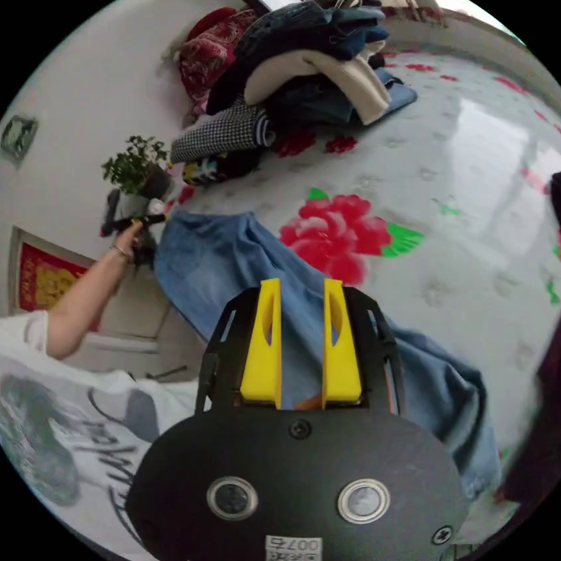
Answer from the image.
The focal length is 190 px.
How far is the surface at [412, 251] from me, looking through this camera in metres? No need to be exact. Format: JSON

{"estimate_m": 0.23}

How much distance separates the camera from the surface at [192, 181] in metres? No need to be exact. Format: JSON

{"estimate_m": 0.64}

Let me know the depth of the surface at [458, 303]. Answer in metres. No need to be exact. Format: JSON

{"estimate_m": 0.18}

